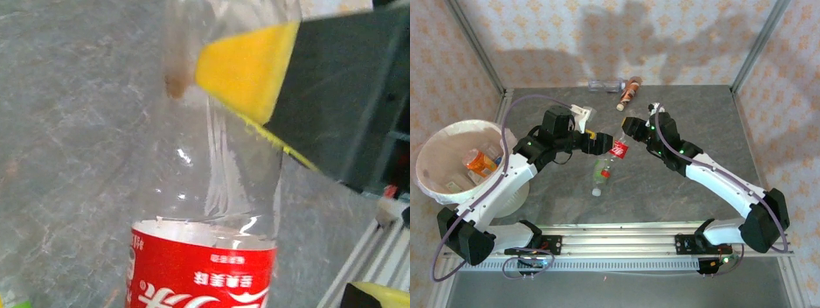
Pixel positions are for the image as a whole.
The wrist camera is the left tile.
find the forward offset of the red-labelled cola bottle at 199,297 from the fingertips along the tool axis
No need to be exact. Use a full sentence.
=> Counting only the direction the gripper points, the red-labelled cola bottle at 199,297 is ahead of the jaw tips by 0.03 metres.
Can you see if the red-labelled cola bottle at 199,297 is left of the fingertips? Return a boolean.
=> False
